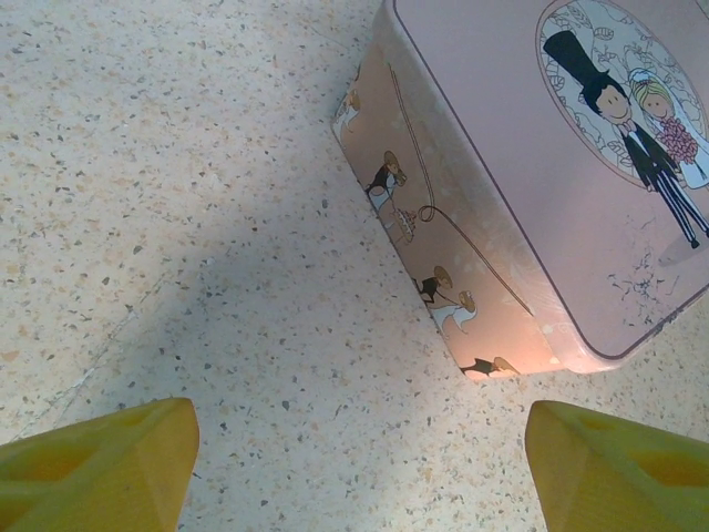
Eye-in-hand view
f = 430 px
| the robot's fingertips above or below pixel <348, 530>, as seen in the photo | above |
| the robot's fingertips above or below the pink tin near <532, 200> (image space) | below |
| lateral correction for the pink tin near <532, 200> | right 7cm |
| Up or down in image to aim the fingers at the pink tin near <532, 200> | up |
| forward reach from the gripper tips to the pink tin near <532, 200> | 10cm |
